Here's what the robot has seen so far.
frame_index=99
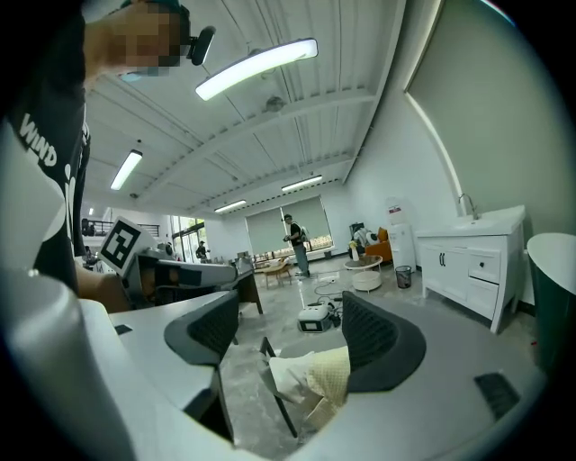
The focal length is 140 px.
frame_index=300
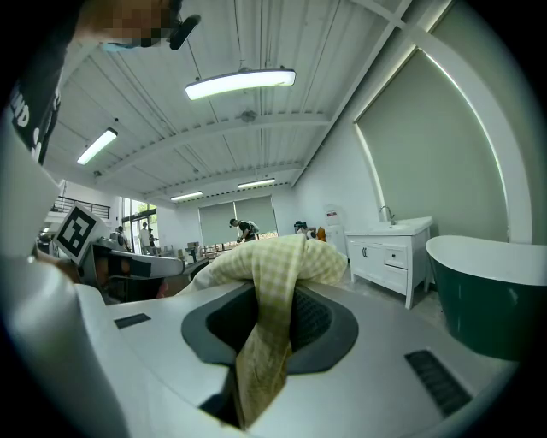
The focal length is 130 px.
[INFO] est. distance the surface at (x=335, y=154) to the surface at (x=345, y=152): 0.33 m
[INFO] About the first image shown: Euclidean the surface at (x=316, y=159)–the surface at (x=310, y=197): 1.53 m
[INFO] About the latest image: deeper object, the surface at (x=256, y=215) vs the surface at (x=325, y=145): the surface at (x=256, y=215)
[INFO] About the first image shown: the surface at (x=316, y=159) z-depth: 3.22 m
